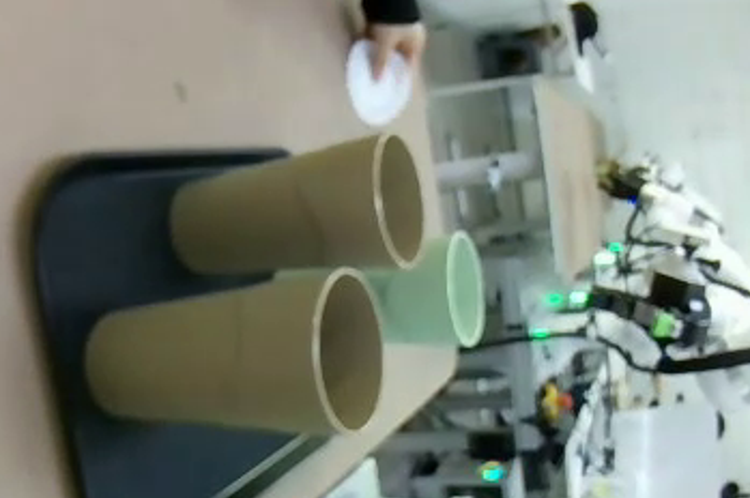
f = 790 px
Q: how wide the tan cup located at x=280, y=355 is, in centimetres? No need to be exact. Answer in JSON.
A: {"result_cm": 7}
